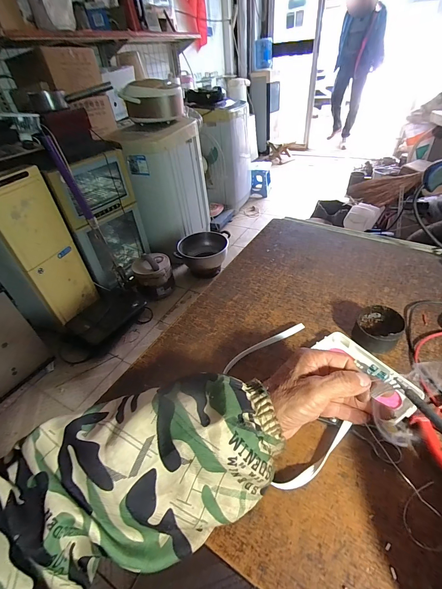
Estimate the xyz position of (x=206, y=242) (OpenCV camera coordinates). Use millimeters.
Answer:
(-93, -329, 1774)

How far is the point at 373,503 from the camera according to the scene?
0.879 feet

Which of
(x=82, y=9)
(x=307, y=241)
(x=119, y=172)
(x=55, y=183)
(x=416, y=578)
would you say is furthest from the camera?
(x=82, y=9)

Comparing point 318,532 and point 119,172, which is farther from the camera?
point 119,172

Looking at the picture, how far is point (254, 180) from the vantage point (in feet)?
8.72

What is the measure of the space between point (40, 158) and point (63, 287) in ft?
1.73

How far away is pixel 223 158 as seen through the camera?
80.85 inches

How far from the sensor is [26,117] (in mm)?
1031

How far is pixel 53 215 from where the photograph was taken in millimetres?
1147

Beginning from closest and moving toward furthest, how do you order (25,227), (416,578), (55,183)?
(416,578) → (25,227) → (55,183)

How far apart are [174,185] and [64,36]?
36.54 inches

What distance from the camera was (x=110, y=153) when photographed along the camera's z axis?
135.5cm

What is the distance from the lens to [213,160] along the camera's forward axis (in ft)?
6.66

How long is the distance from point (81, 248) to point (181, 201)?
65.1 cm

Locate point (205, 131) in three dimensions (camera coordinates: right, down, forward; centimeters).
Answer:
(-11.0, -114.3, 196.0)

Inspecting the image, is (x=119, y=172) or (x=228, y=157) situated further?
(x=228, y=157)

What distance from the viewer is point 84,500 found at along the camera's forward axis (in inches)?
9.21

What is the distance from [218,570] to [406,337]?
899 millimetres

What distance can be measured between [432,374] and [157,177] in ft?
4.95

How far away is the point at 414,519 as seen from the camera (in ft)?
0.84

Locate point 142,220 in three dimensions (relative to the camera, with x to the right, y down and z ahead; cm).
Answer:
(-45.2, -42.8, 161.1)

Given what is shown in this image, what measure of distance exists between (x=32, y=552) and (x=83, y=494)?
0.142 feet
